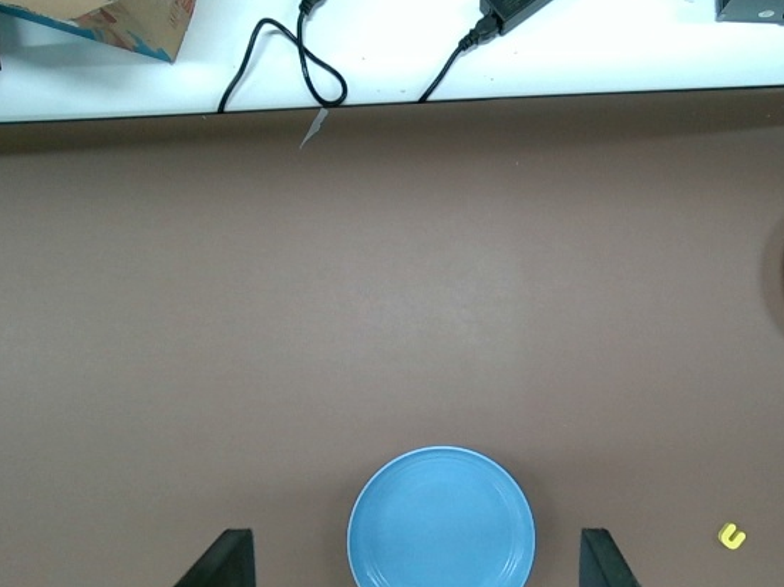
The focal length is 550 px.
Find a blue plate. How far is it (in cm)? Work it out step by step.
Pixel: (441, 525)
Edges: (347, 541), (534, 541)
Size in pixels = 534 - 347 = 187 px
True size ≈ 19.8 cm
Distance from the camera = focal length * true size / size in pixels = 550 * 19.8 / 187 = 58.2 cm
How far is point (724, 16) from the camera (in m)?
0.640
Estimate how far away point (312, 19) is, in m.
0.626
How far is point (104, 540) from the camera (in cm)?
58.7
